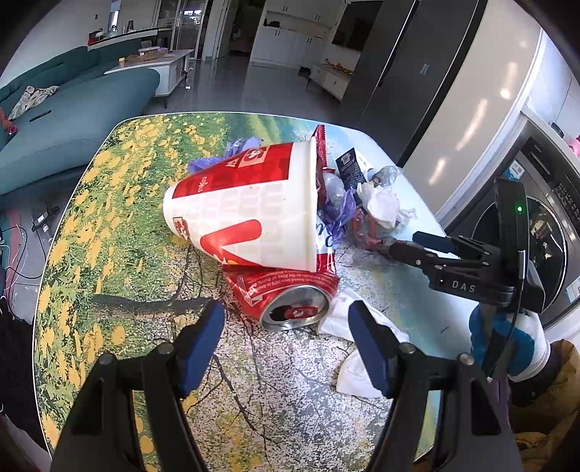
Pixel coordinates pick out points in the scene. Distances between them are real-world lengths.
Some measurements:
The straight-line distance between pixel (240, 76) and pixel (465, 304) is 3323 mm.
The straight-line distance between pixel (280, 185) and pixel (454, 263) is 166 mm.
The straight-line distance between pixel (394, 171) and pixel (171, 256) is 350 mm.
